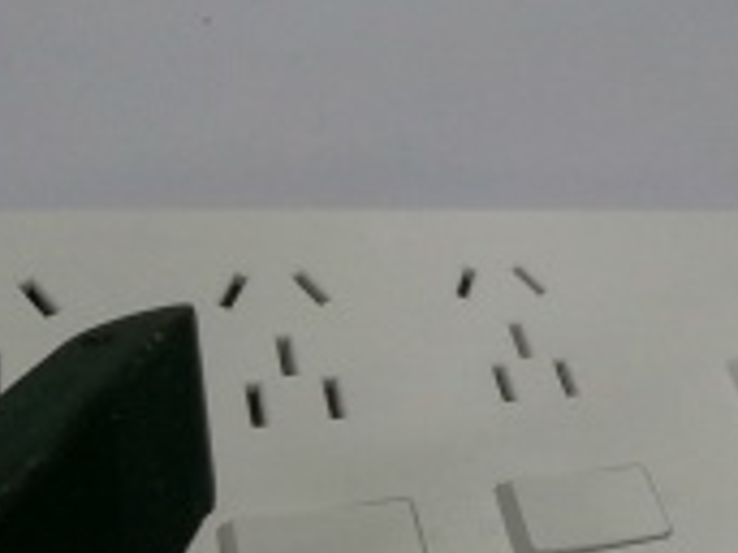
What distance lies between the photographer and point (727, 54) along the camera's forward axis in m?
0.311

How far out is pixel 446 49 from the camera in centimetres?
27.3

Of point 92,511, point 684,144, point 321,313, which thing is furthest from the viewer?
point 684,144

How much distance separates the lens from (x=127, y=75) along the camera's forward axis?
235 millimetres

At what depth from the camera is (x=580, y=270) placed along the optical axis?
19.0 cm

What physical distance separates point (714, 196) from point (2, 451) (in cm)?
22.7

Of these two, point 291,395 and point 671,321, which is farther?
point 671,321

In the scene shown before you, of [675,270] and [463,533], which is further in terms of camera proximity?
[675,270]

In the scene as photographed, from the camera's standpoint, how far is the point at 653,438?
16.5cm

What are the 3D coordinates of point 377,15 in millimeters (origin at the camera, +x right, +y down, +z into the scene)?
(3, -76, 275)

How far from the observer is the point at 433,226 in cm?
18.8

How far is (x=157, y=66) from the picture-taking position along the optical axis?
0.240m

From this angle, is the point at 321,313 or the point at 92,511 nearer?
the point at 92,511

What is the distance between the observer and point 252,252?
174 millimetres

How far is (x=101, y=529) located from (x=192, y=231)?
0.328 ft

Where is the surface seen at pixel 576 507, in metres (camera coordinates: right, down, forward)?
(0.034, 0.038, 0.151)

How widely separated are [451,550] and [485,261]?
0.063 m

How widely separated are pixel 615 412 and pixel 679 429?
1.3 centimetres

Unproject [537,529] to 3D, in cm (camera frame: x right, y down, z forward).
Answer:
(2.7, 4.0, 14.6)

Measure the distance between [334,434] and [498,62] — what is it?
15.7 centimetres

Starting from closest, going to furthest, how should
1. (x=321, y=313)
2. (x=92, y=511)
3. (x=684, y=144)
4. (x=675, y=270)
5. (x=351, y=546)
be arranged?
(x=92, y=511) < (x=351, y=546) < (x=321, y=313) < (x=675, y=270) < (x=684, y=144)

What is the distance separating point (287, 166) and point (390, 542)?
0.111m

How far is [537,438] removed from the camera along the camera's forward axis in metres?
0.160
